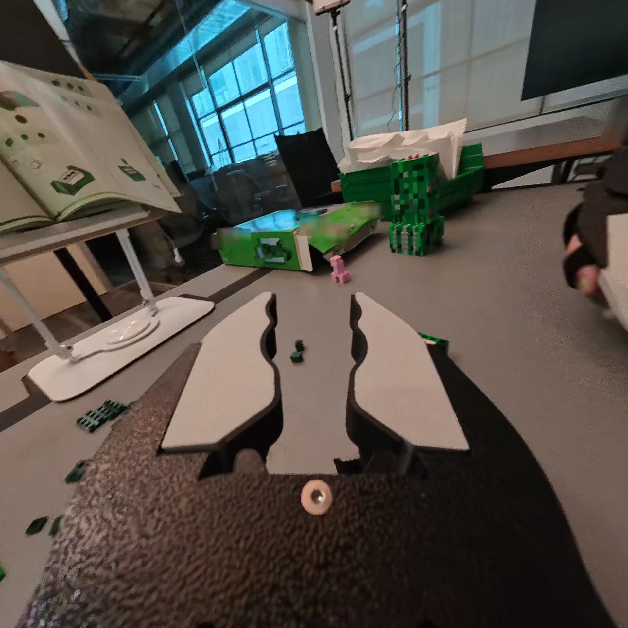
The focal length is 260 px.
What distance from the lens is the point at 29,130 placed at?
279mm

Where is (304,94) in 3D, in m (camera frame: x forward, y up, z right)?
(3.827, 3.195, -0.135)

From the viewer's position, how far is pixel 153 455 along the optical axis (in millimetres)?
60

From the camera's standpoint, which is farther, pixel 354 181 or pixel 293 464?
pixel 354 181

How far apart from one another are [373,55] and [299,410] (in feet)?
15.802

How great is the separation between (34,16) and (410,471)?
62.8 cm

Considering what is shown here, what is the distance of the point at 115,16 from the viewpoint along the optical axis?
342.8 cm

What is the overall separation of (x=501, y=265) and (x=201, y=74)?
6.382 metres

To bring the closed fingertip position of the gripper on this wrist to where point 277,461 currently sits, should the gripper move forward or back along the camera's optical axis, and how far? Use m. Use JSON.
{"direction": "forward", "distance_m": 0.038}

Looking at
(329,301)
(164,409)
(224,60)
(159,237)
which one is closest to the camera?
(164,409)

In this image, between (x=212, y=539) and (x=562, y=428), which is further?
(x=562, y=428)

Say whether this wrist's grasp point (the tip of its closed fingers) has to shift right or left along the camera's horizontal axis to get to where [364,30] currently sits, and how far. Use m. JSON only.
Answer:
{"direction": "right", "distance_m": 0.645}

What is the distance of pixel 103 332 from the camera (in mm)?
428

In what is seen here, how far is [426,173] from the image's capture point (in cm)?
39.0

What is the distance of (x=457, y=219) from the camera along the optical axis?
1.900ft

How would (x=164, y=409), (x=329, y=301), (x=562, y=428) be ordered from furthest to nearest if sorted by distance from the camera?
(x=329, y=301) > (x=562, y=428) > (x=164, y=409)

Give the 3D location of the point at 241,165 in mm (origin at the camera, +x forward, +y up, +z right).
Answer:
(3856, 2176, -1060)

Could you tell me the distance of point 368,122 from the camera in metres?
3.889

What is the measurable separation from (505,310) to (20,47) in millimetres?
636

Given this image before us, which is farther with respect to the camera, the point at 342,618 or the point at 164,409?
the point at 164,409

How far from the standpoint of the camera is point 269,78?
4.206m

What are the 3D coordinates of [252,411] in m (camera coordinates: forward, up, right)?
(0.069, -0.026, -0.016)

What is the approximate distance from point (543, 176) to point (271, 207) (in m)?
3.031

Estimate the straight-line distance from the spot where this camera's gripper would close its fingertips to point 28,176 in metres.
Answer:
0.363

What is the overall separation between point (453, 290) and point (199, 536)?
351mm

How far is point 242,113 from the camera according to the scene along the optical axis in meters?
4.835

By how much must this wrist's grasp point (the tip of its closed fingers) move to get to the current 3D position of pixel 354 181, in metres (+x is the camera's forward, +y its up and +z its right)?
(0.551, 0.342, 0.107)
